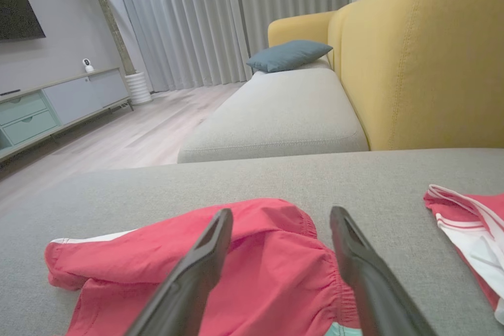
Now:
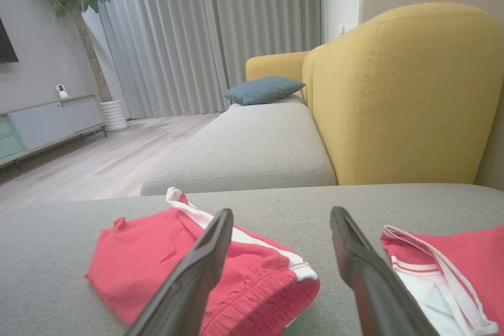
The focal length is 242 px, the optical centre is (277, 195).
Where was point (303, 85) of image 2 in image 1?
[330, 48]
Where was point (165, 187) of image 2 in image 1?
[200, 156]
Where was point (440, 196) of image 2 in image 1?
[483, 160]
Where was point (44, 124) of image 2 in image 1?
[75, 99]
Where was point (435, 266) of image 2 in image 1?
[481, 222]
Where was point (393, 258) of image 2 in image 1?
[438, 215]
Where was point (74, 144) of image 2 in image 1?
[103, 118]
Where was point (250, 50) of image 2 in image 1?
[272, 13]
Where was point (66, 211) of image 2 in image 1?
[116, 177]
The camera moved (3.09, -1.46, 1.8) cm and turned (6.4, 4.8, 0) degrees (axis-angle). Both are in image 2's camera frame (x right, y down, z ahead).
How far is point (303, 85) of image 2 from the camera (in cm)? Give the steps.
Same point in image 1: (330, 48)
Lens distortion: small
Without the rotation = (330, 48) rotated by (-6.4, -4.8, 0) degrees = (307, 85)
Shift in x = 307 - 303 = 4 px, too small to triangulate
Depth by eye ~ 170.7 cm
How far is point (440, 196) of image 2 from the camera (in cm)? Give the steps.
Same point in image 1: (483, 160)
Lens distortion: small
Without the rotation = (483, 160) rotated by (-6.4, -4.8, 0) degrees = (449, 189)
Shift in x = 449 - 440 = 9 px, too small to triangulate
Depth by eye ~ 40.5 cm
